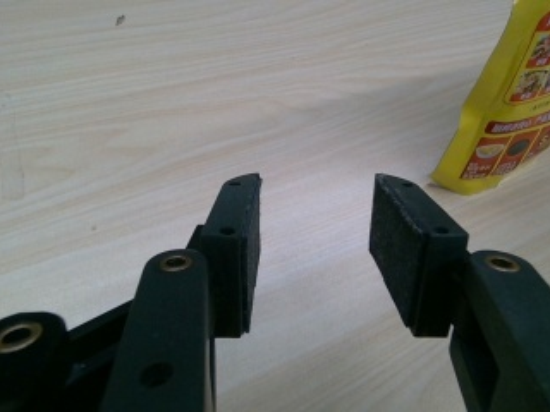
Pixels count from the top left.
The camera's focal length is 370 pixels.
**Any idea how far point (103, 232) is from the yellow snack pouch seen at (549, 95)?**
Around 21.3 centimeters

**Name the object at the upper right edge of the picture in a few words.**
A yellow printed pouch

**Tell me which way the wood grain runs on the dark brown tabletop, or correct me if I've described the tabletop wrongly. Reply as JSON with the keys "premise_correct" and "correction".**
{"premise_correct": false, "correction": "The tabletop is a pale, light wood colour, not dark brown."}

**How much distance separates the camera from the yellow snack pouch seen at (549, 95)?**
Around 16.2 centimeters

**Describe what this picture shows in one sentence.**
A black two-fingered gripper is open above a pale wood-grain surface, with a yellow and red printed pouch partly visible at the upper right.

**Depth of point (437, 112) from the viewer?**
Around 24.4 centimeters

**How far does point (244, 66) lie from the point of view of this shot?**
Around 26.1 centimeters

